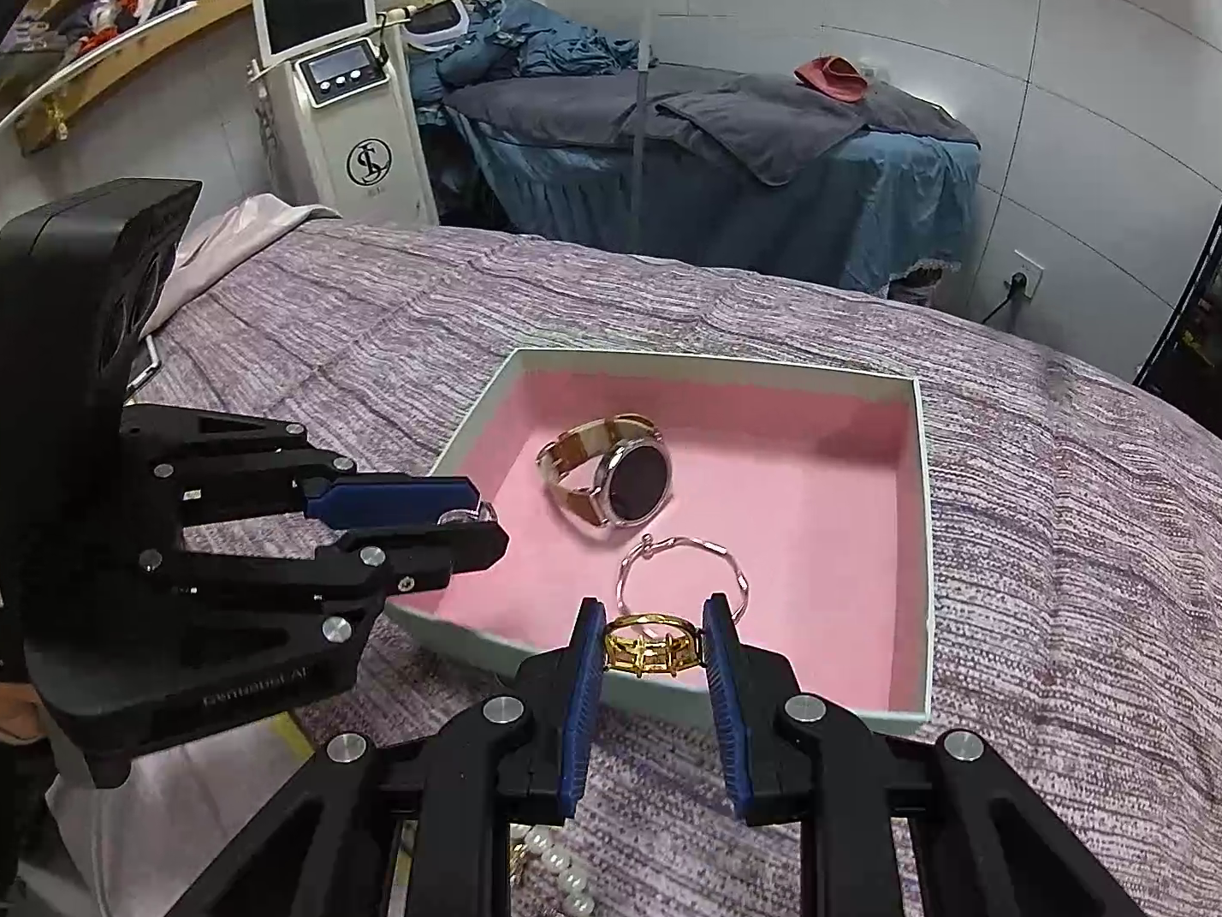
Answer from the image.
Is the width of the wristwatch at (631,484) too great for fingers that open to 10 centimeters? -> No.
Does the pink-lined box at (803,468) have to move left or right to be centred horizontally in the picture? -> left
